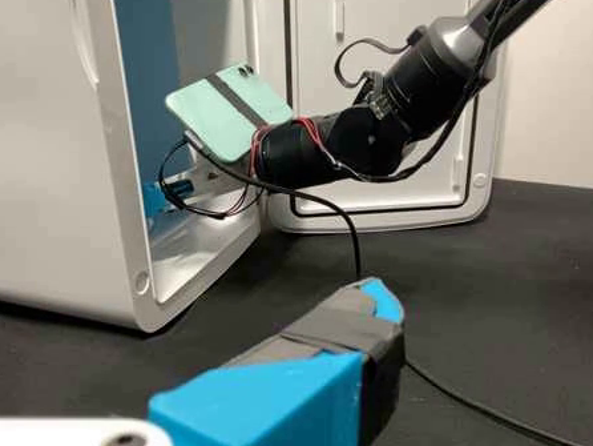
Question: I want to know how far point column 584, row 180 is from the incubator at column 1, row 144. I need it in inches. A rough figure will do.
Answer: 27 inches.

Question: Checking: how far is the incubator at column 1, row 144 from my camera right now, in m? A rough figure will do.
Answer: 0.45 meters.

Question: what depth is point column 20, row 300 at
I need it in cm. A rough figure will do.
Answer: 52 centimeters.

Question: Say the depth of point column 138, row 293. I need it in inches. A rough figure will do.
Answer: 18 inches.

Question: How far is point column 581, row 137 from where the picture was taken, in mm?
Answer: 769 millimeters.

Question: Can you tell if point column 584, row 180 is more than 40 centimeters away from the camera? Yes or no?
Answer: Yes.

